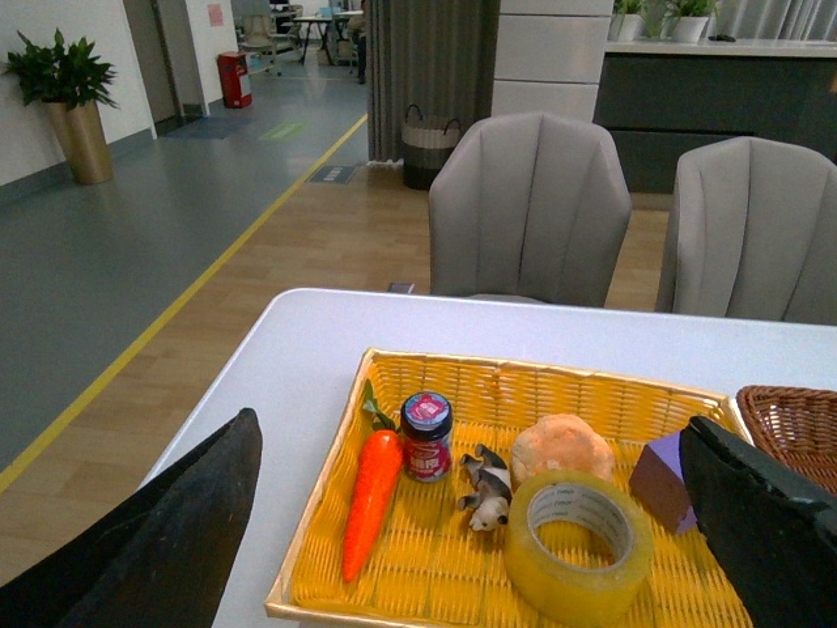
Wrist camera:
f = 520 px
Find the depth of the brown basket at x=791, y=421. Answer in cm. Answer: That's 53.3 centimetres.
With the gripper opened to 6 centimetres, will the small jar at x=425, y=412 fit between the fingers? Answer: Yes.
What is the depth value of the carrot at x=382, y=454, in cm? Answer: Roughly 47.8 centimetres.
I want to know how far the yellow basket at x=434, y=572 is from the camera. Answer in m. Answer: The yellow basket at x=434, y=572 sits about 0.423 metres away.
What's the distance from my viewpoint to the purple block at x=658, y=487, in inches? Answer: Approximately 18.0 inches.
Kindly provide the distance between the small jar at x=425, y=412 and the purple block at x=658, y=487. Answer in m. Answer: My estimate is 0.215 metres.
